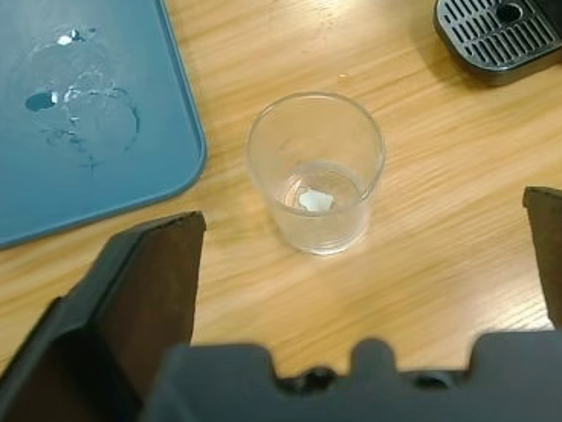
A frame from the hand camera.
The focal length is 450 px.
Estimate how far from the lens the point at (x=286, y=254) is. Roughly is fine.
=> 12 in.
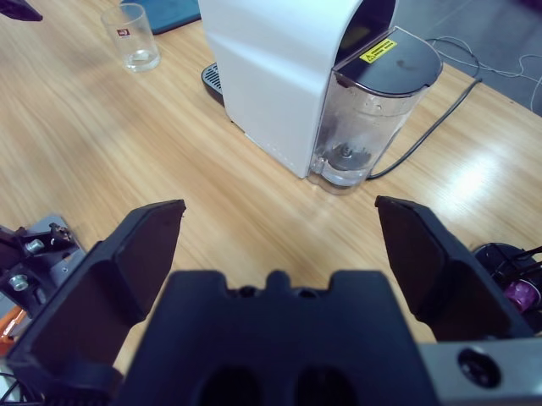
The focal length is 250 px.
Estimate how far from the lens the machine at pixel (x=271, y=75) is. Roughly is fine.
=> 11 in.
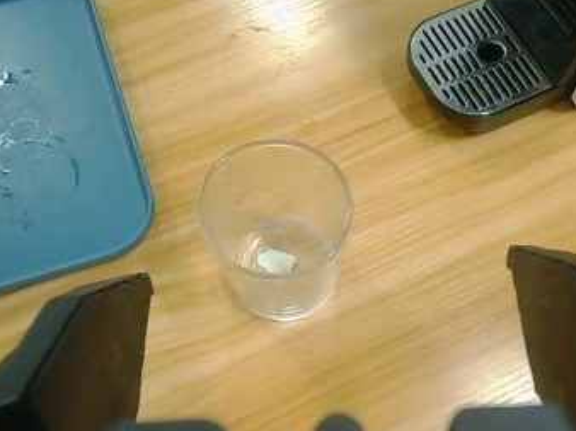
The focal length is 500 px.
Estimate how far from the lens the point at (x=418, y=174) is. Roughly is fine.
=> 13 in.
